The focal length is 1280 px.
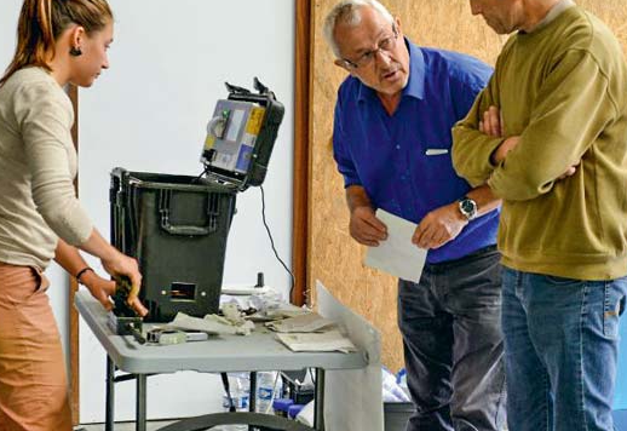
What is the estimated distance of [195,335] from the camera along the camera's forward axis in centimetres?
301

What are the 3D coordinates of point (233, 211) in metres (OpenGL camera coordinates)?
(-0.20, 0.01, -3.20)

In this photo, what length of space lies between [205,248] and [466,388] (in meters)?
0.75

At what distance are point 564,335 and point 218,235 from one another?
91 cm

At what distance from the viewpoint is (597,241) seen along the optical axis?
8.85 feet

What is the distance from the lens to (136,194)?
10.2ft

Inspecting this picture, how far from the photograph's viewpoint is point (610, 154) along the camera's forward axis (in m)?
2.74

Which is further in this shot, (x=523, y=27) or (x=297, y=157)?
(x=297, y=157)

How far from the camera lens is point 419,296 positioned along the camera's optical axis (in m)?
3.36

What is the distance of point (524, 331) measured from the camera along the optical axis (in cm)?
287

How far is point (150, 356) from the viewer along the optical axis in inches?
110

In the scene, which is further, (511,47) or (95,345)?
(95,345)

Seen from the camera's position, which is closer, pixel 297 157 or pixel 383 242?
pixel 383 242

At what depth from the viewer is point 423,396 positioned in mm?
3420

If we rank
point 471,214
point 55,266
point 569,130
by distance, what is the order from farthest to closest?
point 55,266 > point 471,214 > point 569,130

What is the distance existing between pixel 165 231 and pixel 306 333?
42 cm

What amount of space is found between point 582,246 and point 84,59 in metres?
1.19

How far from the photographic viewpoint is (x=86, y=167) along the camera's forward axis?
513cm

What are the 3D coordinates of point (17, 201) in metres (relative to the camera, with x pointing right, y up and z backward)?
(-0.66, 0.03, -2.88)

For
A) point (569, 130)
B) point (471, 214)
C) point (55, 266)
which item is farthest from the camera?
point (55, 266)

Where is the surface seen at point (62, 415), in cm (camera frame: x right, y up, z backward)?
(-58, -46, -296)

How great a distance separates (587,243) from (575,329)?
0.61ft

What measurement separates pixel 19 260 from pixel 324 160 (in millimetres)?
2560
